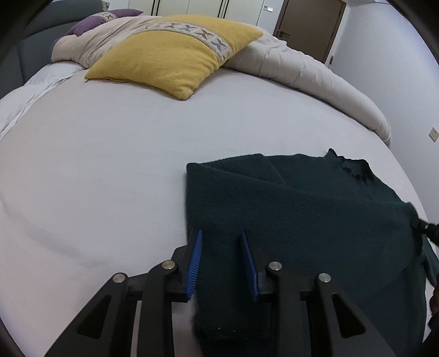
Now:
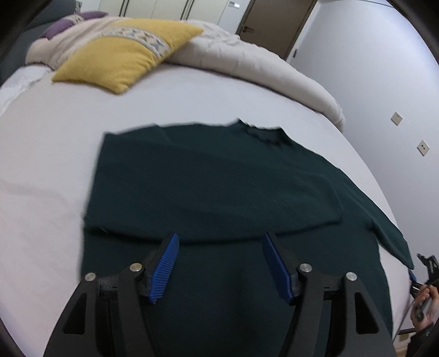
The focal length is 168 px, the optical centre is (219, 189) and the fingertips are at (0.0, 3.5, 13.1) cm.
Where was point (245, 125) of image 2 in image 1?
[338, 157]
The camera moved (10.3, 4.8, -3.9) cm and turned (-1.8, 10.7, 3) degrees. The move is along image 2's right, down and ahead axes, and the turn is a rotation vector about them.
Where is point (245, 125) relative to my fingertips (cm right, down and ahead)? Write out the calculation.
In image 1: (338, 157)
Lens distortion: too large to triangulate
Estimated depth ≈ 30.1 cm
Right of the camera ≈ 5.0 cm
Down from the camera ≈ -12.3 cm
From the fingertips = (right, down, depth) - fingertips = (5.0, -12.3, 30.1) - (0.0, 3.5, 13.1) = (5.0, -15.8, 17.0) cm
Between the fingers? no
